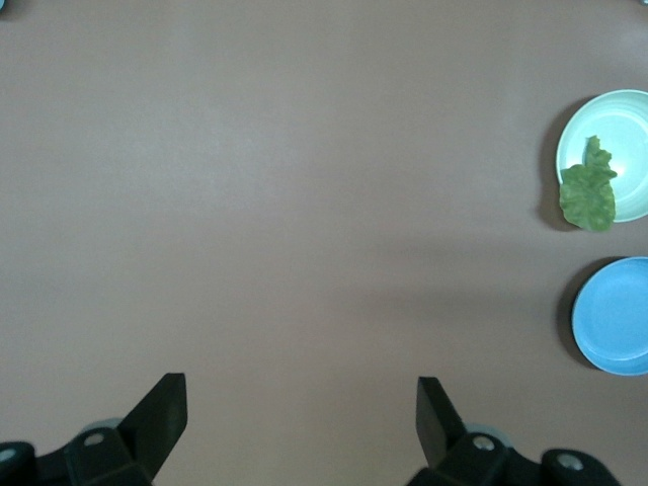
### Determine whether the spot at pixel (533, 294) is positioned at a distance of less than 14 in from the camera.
no

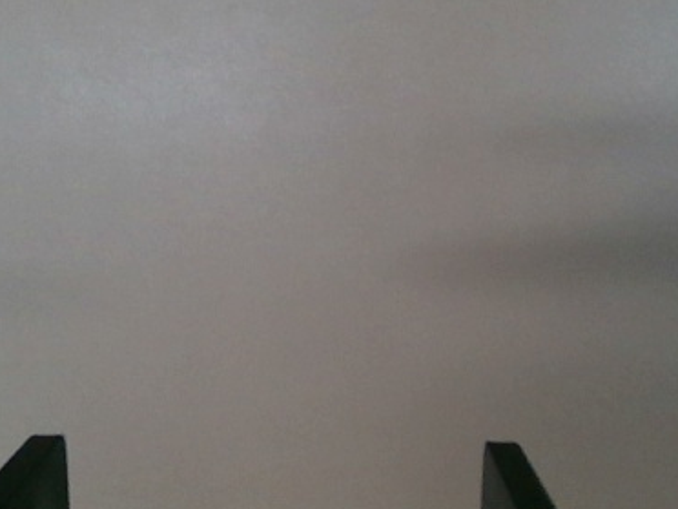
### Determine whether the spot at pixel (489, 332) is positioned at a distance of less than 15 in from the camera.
no

